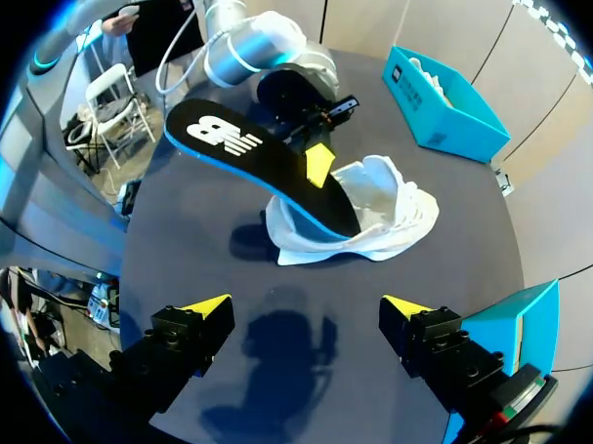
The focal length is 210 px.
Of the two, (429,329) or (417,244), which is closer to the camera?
(429,329)

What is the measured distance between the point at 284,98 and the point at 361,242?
0.207 m

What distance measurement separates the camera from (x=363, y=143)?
405 millimetres

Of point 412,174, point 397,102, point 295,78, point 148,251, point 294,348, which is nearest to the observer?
point 295,78

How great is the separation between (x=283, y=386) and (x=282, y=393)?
1.3 centimetres

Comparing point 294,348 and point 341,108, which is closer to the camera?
point 341,108

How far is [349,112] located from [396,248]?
0.204 m

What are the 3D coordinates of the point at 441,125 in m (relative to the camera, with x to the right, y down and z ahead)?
(0.321, -0.221, 0.340)

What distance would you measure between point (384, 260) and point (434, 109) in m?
0.354

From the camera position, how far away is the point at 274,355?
25.3 cm

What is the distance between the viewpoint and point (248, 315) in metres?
0.275

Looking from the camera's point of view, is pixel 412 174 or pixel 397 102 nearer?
pixel 412 174

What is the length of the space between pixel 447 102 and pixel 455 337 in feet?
2.811

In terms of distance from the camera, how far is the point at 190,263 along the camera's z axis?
0.983ft

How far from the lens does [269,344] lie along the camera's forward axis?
0.259 meters

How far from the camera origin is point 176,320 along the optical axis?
0.064 metres

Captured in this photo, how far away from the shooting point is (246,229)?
1.066 feet

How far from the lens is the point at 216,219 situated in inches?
13.01

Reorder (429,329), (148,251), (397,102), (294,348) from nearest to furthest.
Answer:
(429,329) → (294,348) → (148,251) → (397,102)

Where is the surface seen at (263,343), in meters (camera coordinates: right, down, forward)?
(-0.050, 0.176, 0.260)

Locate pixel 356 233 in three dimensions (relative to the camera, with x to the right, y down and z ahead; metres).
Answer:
(0.065, 0.013, 0.218)

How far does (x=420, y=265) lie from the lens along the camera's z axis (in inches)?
12.10

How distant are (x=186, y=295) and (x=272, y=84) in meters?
0.325
